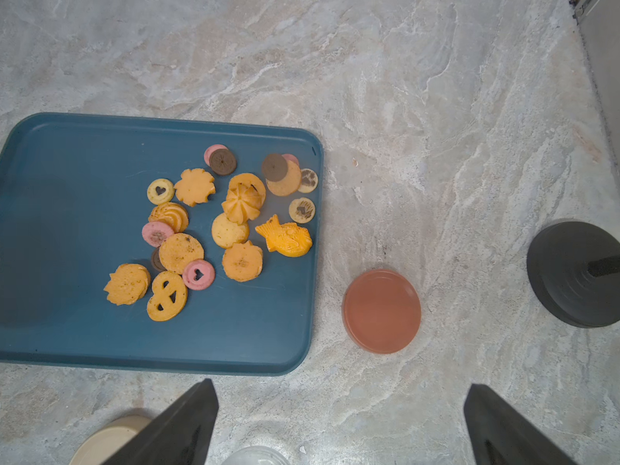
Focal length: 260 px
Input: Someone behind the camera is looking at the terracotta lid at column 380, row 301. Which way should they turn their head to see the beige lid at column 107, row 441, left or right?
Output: Left.
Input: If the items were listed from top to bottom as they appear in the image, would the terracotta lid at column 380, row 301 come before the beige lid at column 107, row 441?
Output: Yes.
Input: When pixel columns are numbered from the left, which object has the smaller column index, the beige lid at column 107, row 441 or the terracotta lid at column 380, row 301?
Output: The beige lid.
